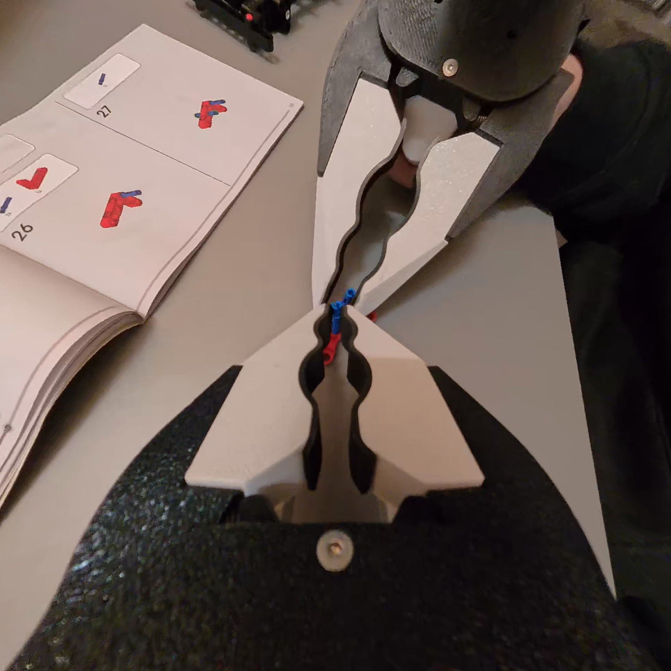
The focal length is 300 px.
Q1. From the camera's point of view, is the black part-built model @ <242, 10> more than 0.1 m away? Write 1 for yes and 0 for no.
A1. 1

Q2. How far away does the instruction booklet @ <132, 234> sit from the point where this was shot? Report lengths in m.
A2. Roughly 0.168 m

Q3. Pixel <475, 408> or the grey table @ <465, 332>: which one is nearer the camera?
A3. Pixel <475, 408>

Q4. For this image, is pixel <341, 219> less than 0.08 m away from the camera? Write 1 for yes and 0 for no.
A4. 0

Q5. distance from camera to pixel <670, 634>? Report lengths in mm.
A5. Roughly 164 mm

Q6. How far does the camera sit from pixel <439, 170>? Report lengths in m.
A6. Roughly 0.132 m

